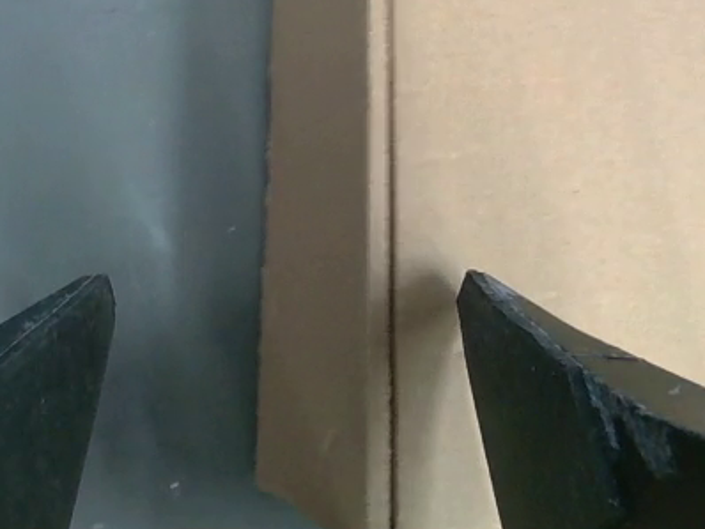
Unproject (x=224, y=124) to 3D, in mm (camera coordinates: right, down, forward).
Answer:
(-38, -41, 197)

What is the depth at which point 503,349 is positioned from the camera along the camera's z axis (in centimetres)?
12.5

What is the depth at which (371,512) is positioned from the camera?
0.143 meters

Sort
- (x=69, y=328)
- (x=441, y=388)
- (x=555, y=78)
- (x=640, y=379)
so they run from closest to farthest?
(x=640, y=379)
(x=69, y=328)
(x=441, y=388)
(x=555, y=78)

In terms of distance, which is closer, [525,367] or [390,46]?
[525,367]

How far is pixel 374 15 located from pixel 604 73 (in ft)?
0.222

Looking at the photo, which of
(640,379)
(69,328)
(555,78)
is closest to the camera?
(640,379)

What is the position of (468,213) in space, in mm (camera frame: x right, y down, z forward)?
(26, -12, 158)

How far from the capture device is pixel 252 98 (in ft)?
0.664

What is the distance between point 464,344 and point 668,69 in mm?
103

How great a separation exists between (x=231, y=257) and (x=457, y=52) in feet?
0.277

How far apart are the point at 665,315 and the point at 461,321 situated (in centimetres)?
6.4

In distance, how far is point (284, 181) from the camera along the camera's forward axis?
188mm

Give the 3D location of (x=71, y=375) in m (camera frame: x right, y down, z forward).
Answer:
(-0.050, 0.020, 0.122)

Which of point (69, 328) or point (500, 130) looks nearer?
point (69, 328)

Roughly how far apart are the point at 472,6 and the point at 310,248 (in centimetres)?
7.0

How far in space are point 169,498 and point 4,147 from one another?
102 millimetres

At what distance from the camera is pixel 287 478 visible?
0.176m

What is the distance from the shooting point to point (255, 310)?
0.657 ft

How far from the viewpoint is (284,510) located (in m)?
0.202

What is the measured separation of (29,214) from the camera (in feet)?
0.559

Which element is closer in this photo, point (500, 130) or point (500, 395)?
point (500, 395)

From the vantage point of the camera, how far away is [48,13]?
174 millimetres
